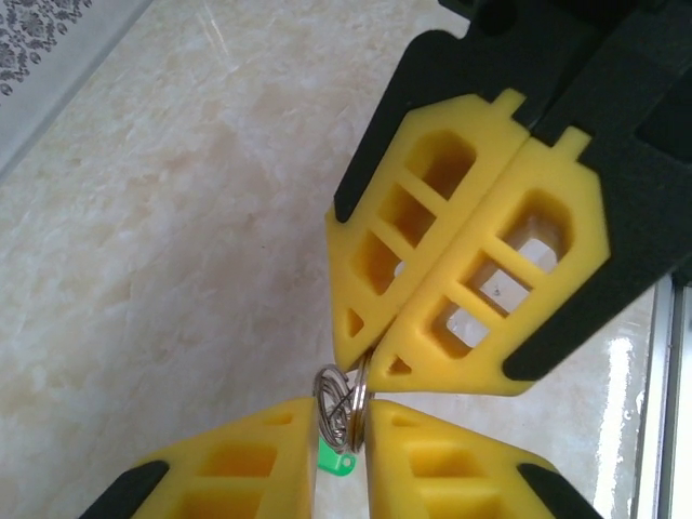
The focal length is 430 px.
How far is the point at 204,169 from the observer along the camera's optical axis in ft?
1.55

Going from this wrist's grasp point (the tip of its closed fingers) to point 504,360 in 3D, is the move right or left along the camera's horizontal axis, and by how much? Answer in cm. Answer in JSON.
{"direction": "right", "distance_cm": 2.7}

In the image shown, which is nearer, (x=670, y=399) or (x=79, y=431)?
(x=670, y=399)

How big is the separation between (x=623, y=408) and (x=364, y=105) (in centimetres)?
37.3

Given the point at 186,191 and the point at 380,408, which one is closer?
the point at 380,408

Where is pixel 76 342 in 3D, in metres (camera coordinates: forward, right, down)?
(0.402, -0.251, 0.076)

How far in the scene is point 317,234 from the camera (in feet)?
1.34

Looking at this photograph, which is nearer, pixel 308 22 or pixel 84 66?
pixel 308 22

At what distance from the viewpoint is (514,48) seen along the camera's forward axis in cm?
6.3

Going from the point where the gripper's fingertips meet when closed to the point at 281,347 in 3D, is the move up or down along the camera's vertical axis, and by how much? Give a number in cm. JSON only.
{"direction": "down", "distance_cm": 3.8}

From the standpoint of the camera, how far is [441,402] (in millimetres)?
323

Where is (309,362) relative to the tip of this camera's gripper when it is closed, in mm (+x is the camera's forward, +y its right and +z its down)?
(260, -25, 49)

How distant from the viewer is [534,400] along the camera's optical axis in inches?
12.28

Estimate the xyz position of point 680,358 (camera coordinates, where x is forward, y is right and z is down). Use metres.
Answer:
(0.309, 0.251, 0.070)

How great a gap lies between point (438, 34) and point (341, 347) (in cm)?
6.3

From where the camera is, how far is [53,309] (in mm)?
423

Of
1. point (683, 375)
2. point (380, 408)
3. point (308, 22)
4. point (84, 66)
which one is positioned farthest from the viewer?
point (84, 66)

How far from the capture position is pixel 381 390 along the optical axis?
0.09m

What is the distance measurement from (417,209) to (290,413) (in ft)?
0.15

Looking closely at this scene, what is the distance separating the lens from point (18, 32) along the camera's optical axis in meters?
0.54

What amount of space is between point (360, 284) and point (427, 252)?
0.66 inches

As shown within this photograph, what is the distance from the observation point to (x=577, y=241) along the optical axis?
61mm

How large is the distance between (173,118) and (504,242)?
53.8cm

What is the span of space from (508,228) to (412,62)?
3.3cm

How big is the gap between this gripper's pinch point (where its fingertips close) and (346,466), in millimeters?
247

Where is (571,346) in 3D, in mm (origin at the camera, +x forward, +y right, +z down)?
(65, 36, 13)

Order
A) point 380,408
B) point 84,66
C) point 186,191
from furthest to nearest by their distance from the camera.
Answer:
point 84,66 → point 186,191 → point 380,408
